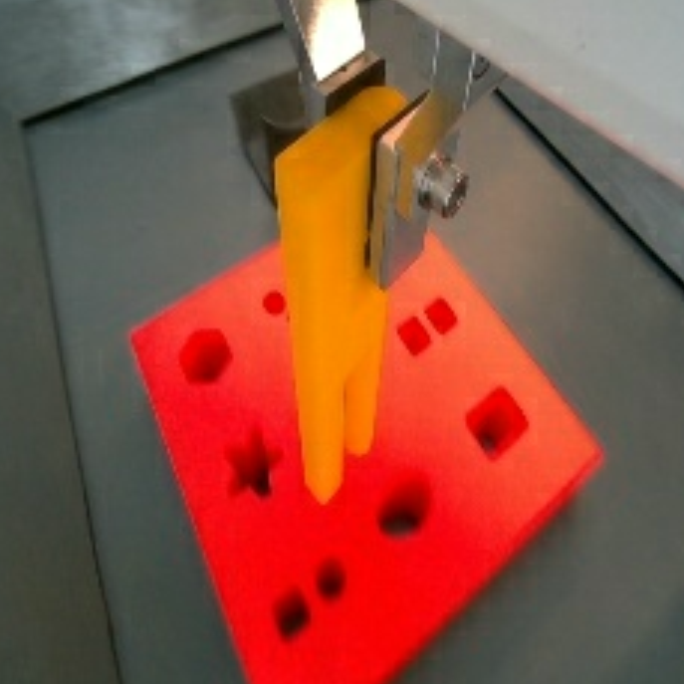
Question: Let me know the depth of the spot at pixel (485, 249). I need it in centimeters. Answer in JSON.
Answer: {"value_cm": 43.4}

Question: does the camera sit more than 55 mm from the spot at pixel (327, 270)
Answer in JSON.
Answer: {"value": true}

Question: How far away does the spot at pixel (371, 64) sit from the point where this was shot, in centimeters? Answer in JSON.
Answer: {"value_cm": 12.9}

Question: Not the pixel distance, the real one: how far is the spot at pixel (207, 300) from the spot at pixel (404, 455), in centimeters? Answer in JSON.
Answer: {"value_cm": 16.5}

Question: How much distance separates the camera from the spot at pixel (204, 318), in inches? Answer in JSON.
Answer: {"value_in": 13.2}

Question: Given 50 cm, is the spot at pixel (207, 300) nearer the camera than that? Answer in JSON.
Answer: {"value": true}

